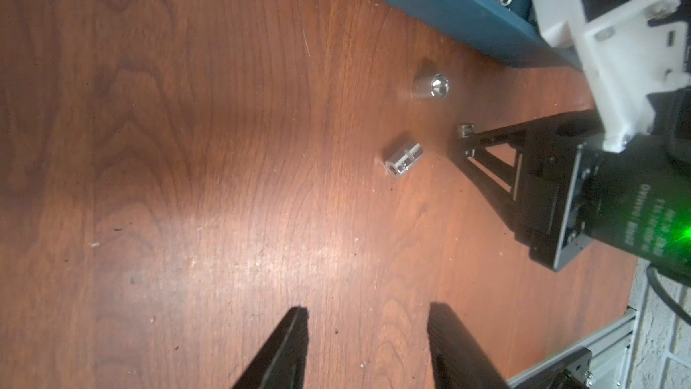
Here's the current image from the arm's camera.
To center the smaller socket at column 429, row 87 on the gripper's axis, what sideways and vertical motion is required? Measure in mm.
Right 40 millimetres, up 43 millimetres.
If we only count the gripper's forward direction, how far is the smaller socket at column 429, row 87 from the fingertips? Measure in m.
0.127 metres.
